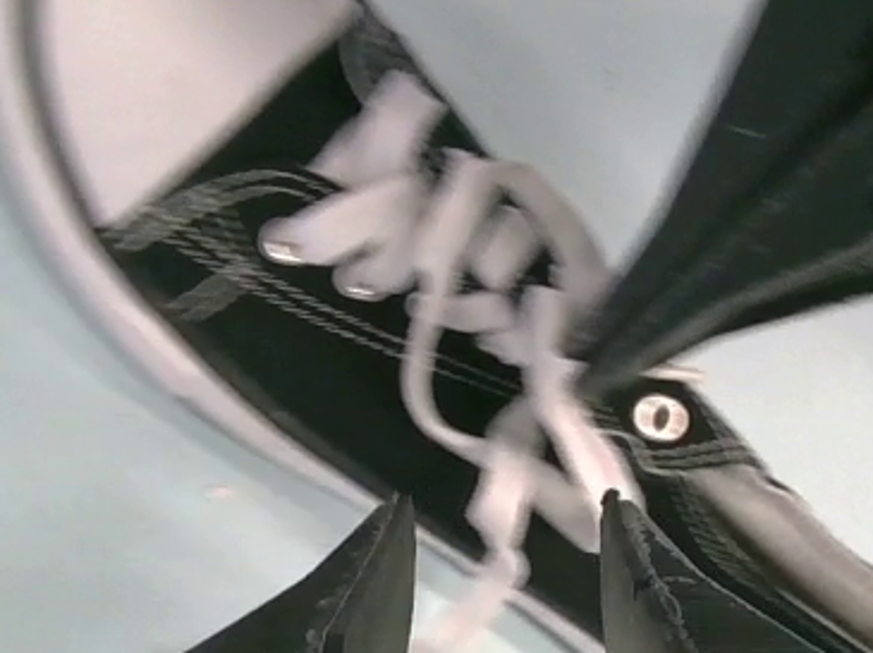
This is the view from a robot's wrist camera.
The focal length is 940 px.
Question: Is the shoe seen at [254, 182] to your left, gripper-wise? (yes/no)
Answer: yes

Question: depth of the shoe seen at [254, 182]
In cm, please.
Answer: 18.0 cm

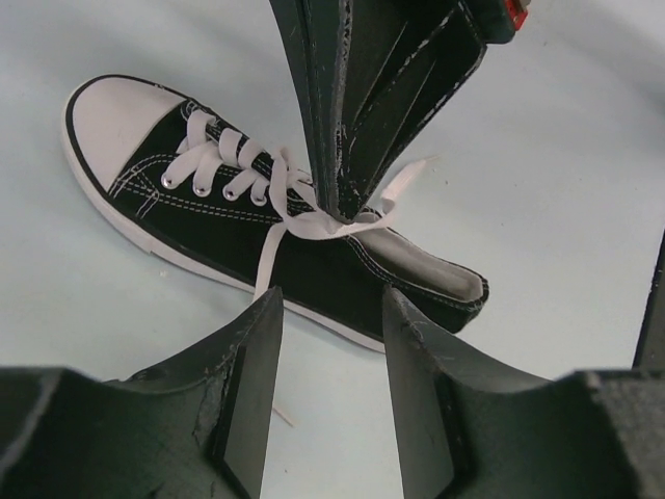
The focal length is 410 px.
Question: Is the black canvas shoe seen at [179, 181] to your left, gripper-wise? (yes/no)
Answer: yes

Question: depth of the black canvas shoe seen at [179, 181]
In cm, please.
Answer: 21.5 cm

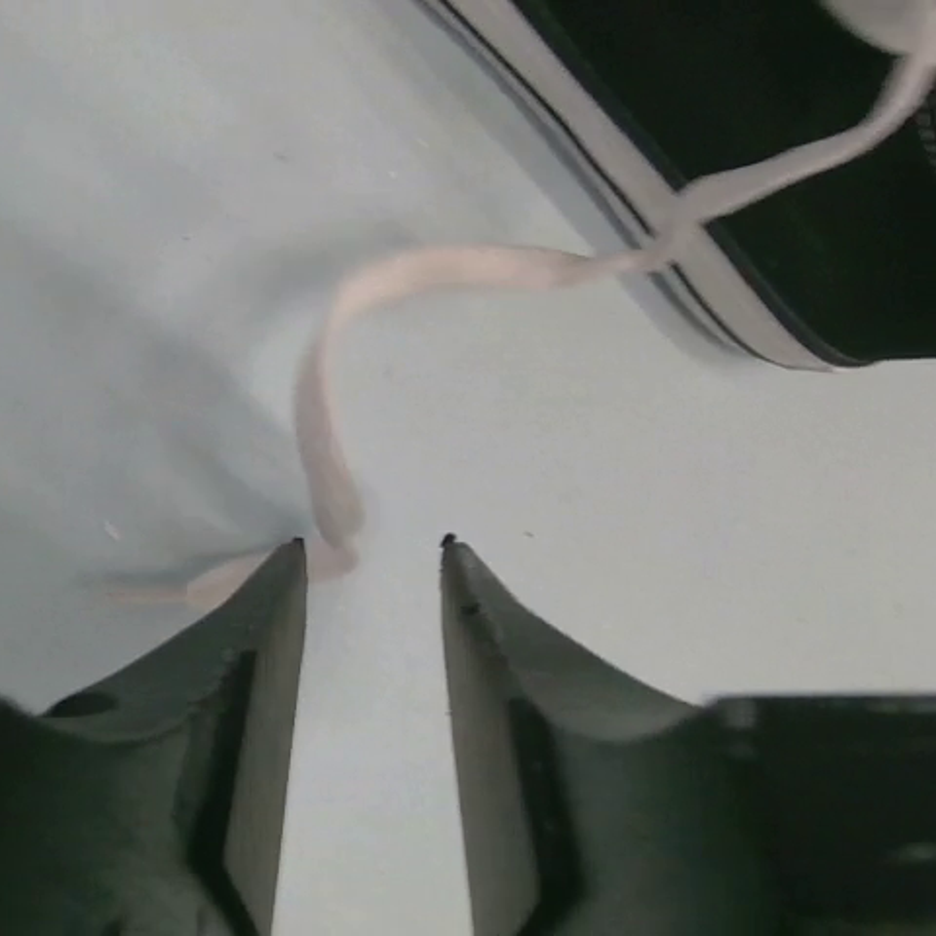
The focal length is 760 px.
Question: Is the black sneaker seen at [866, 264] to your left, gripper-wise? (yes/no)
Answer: no

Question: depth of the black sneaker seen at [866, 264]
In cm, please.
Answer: 16.1 cm

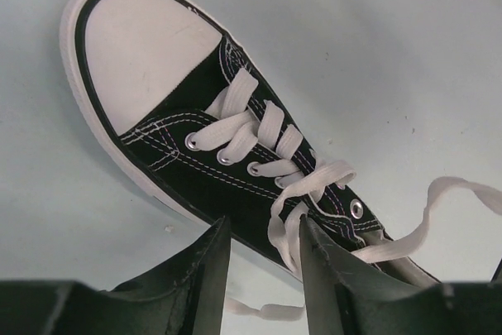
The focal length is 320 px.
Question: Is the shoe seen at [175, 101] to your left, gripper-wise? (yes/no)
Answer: yes

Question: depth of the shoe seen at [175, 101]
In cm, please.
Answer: 14.7 cm

